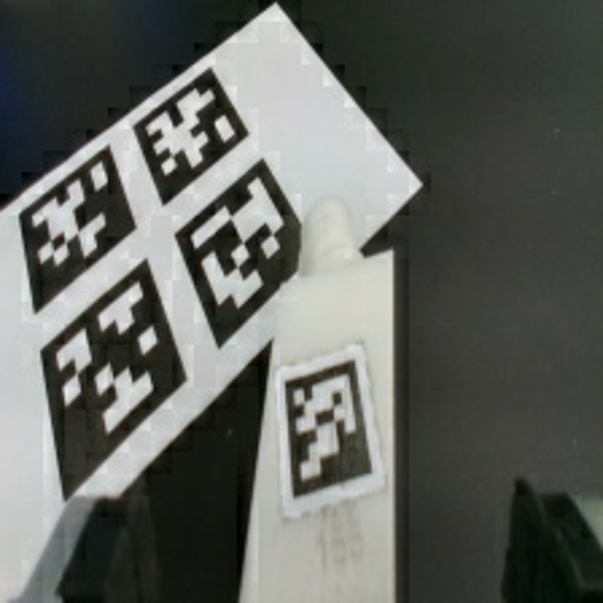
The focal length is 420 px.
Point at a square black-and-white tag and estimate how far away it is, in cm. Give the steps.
Position in the image: (327, 432)
Edge pixels: (281, 437), (371, 423)
Span in the image = √((371 − 281)² + (437 − 423)²) = 91 px
True span ≈ 2.3 cm
Depth = focal length × true span / span in the image = 420 × 2.3 / 91 = 10.6 cm
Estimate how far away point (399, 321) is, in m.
0.163
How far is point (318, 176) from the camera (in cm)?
20.0
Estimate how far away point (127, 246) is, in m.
0.196
